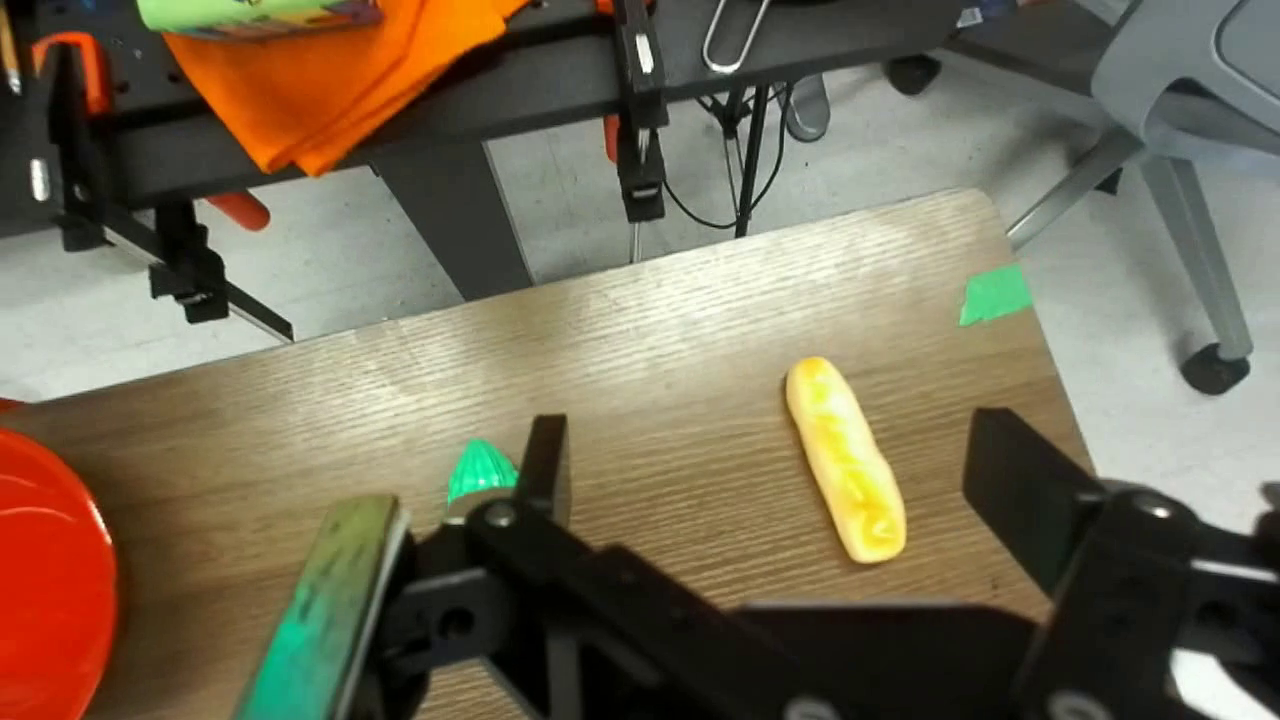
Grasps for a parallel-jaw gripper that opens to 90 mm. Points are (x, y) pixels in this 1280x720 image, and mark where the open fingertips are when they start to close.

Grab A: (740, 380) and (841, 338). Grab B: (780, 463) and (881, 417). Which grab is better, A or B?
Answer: B

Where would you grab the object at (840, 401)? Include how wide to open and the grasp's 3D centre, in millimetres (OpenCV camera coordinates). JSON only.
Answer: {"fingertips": [[789, 476], [889, 438]], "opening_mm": 55, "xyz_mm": [98, 47, 367]}

